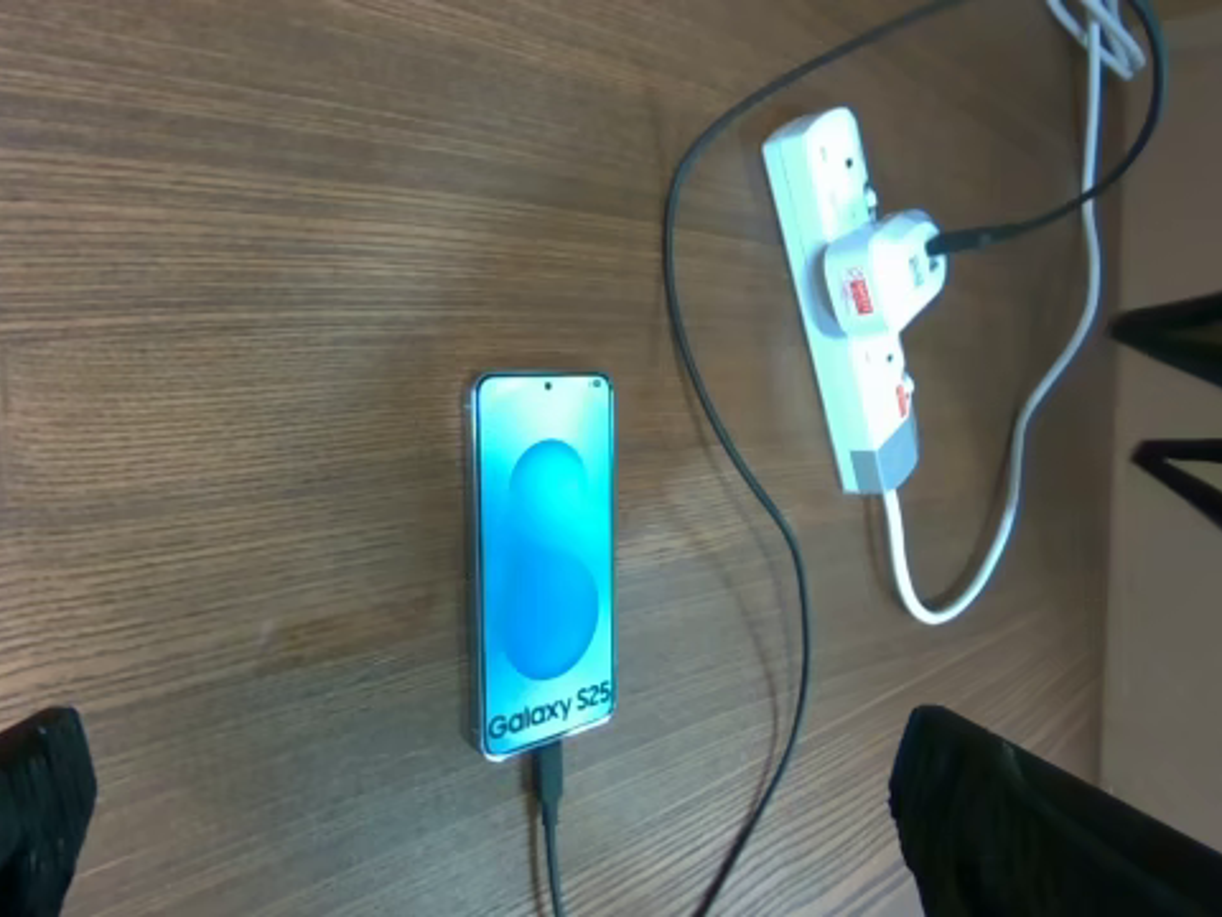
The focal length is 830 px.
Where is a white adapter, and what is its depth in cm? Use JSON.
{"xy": [866, 276], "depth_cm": 38.7}
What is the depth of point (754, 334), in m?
0.42
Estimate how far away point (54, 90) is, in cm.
21.8
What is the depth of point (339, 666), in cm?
27.9
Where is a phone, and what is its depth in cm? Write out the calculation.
Location: (538, 411)
Opposite edges: (542, 373), (542, 742)
Span in pixels = 742 − 373 = 369 px
True span ≈ 14.5 cm
Distance from the camera = focal length × true span / span in pixels = 830 × 14.5 / 369 = 32.6 cm
